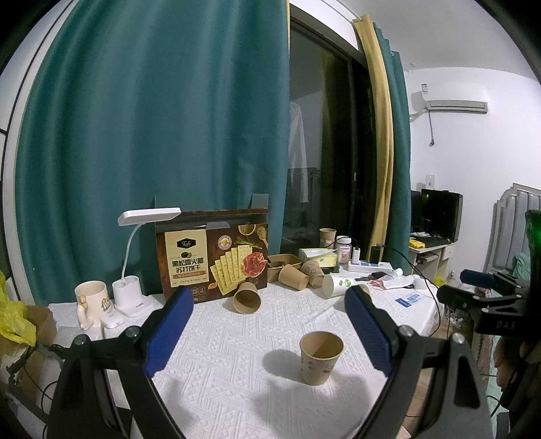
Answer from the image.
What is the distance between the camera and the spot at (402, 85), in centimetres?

117.6

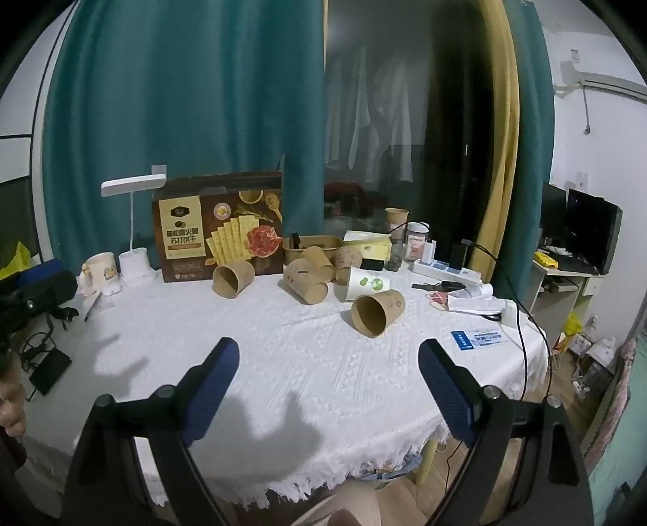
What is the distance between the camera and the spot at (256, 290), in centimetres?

55.1

